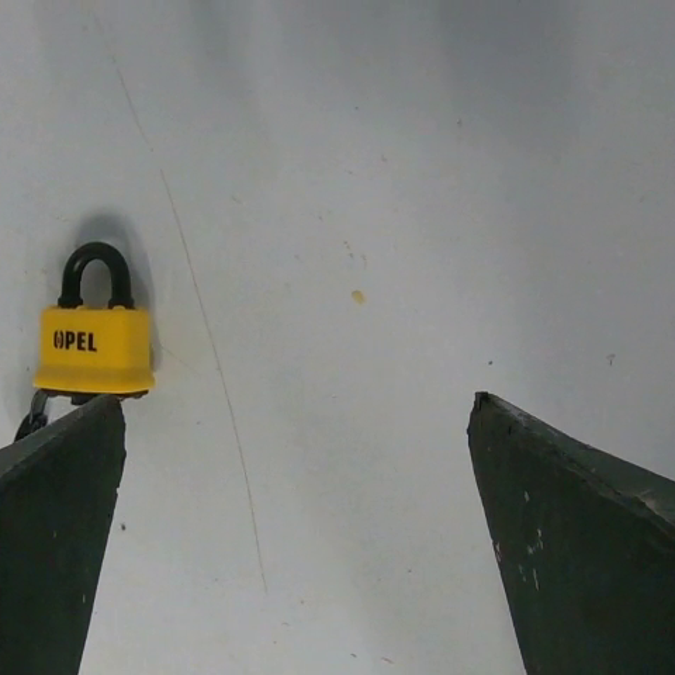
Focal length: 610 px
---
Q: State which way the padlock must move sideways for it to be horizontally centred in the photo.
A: Right
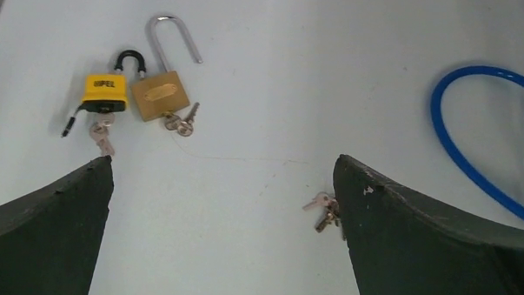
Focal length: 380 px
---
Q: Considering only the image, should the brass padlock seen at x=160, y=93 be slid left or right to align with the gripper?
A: Right
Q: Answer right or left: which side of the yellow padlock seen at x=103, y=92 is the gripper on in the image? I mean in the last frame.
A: Right
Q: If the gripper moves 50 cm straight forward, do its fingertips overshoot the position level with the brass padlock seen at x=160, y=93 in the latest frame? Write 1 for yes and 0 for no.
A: 1
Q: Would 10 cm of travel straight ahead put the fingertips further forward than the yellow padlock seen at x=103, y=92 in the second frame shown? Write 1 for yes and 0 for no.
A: 0
